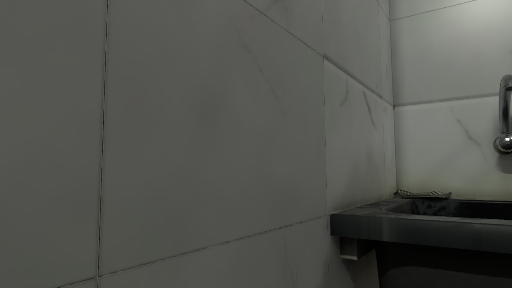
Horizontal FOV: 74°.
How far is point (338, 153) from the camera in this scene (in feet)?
2.266

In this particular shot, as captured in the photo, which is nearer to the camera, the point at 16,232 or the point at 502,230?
the point at 16,232

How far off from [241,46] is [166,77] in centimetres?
13.8

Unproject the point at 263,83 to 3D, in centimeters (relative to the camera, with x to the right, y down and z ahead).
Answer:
(1.0, -8.3, 46.6)

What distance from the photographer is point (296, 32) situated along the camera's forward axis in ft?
1.838

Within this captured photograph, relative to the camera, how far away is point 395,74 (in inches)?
45.21

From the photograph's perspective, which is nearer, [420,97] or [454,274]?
[454,274]

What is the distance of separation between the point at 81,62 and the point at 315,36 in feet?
1.518

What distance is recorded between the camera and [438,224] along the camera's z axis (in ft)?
1.756

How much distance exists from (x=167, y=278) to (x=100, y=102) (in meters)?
0.167

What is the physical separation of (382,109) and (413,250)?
52.2 cm

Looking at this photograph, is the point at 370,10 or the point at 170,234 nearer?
the point at 170,234

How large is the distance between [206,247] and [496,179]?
964mm

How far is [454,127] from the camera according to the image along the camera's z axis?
1040 mm

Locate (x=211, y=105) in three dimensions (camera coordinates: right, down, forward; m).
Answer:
(-0.049, -0.042, 0.374)

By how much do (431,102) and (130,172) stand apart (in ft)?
3.439

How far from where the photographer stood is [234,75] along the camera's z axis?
41.2cm

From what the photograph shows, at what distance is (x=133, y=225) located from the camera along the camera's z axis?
0.931ft

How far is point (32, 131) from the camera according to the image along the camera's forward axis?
0.224 m

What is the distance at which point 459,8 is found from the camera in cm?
105.5

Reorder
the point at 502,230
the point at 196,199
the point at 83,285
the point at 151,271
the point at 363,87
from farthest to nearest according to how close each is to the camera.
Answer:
the point at 363,87, the point at 502,230, the point at 196,199, the point at 151,271, the point at 83,285

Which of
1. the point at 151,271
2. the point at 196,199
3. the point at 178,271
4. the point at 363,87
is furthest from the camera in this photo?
the point at 363,87

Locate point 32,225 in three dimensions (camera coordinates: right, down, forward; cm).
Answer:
(-14.5, 5.3, 22.1)
